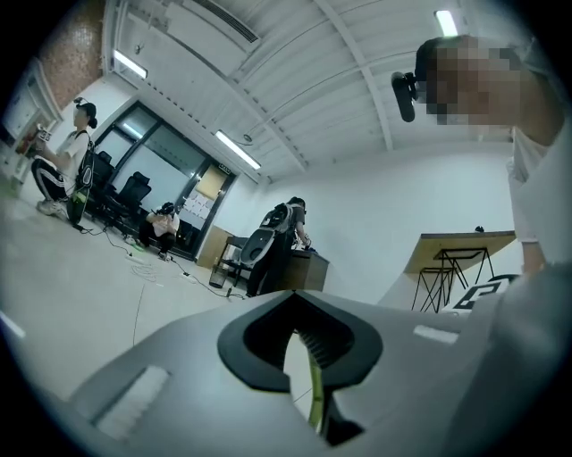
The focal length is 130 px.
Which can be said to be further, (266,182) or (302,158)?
(266,182)

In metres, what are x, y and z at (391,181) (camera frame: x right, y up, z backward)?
(1.488, 0.655, -1.655)

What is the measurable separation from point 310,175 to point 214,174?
2.494 meters

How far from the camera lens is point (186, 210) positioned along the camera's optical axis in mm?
2669

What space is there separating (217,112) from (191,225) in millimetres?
2597

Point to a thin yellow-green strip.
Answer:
(315,394)

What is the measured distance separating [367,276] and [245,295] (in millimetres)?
1503

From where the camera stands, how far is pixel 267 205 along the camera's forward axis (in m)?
3.303

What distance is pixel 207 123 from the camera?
7.967ft

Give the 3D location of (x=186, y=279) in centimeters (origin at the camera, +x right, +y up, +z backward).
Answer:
(-113.0, -59.1, -121.0)

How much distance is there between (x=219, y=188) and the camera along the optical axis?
129.72 inches

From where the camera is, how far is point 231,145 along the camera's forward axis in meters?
2.392

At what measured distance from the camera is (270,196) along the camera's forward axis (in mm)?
3442

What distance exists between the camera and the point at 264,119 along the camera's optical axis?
6.742 feet

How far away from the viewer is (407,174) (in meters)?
1.522

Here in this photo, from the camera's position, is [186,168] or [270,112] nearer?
[270,112]

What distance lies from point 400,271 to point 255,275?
1616 millimetres

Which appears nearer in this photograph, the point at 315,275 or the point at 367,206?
the point at 315,275
